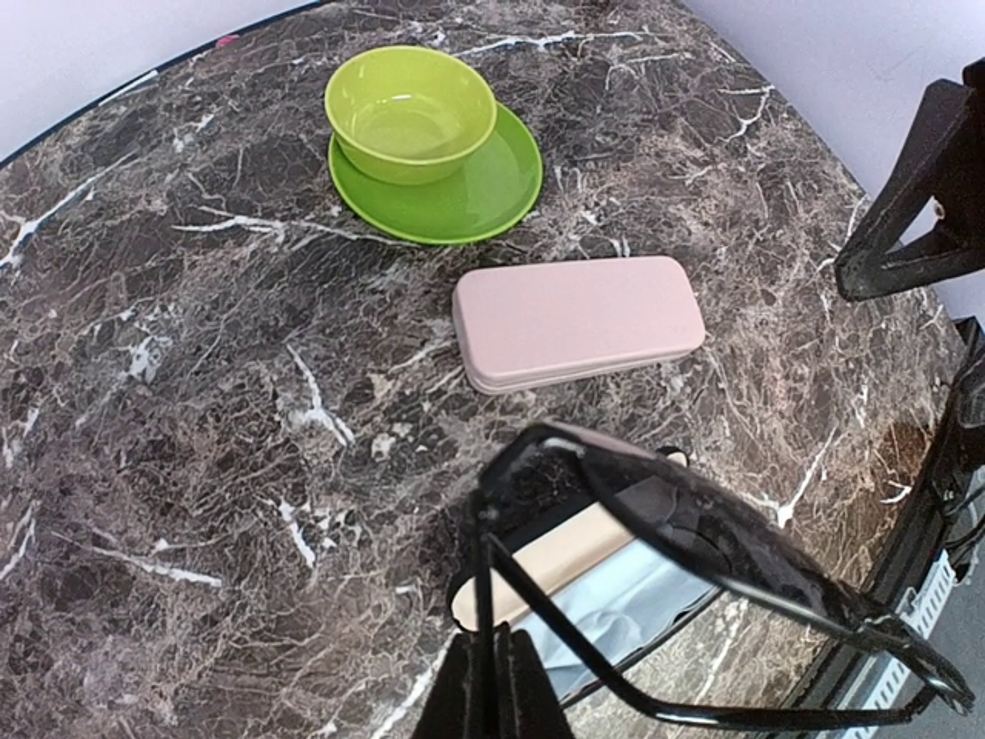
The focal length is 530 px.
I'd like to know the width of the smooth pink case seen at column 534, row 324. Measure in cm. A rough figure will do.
around 7 cm
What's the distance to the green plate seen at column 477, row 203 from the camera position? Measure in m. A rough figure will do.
around 0.35 m
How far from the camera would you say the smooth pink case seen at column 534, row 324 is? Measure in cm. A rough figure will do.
around 31 cm
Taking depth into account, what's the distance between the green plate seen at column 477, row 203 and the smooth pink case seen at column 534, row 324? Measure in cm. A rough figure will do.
around 10 cm
